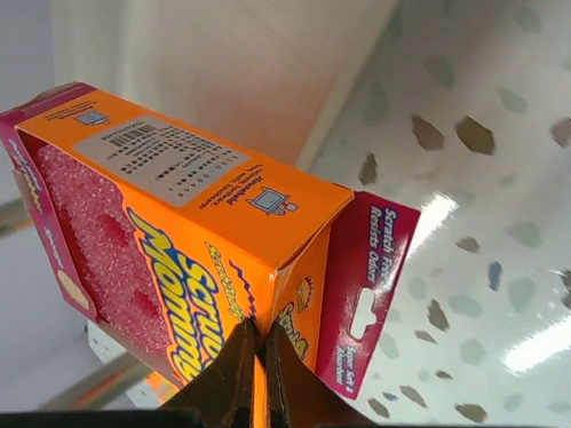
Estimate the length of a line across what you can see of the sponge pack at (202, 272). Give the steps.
Physical size ~ 15.2 cm
Edges: (27, 206), (379, 339)
Apparent size = sqrt((379 - 27)**2 + (339 - 206)**2) = 376 px
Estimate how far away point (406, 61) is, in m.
0.204
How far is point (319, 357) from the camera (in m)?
0.182
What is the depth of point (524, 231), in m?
0.204
